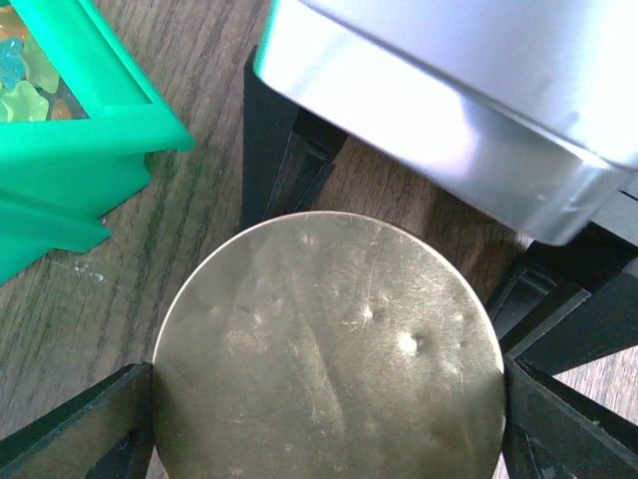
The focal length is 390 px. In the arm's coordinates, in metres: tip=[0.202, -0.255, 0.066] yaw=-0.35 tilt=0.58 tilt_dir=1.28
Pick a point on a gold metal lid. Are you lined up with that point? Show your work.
Gold metal lid: at (326, 349)
Spot straight below the gripper: (325, 385)
Gap right in the picture ≈ 0.001 m
Gap up in the picture ≈ 0.010 m
Picture right, in the arm's axes = (cos(yaw), sin(yaw)) = (cos(-0.35), sin(-0.35)) = (0.939, -0.343)
Picture up, in the arm's axes = (-sin(yaw), cos(yaw)) = (0.343, 0.939)
Move = gap right × picture right + gap up × picture up = 0.001 × (0.939, -0.343) + 0.010 × (0.343, 0.939) = (0.004, 0.009) m
Target = tip + move = (0.202, -0.255) + (0.004, 0.009) = (0.206, -0.246) m
Distance to move = √(0.004² + 0.009²) = 0.010 m
Lined up (within 0.02 m)? 0.010 < 0.02, so yes
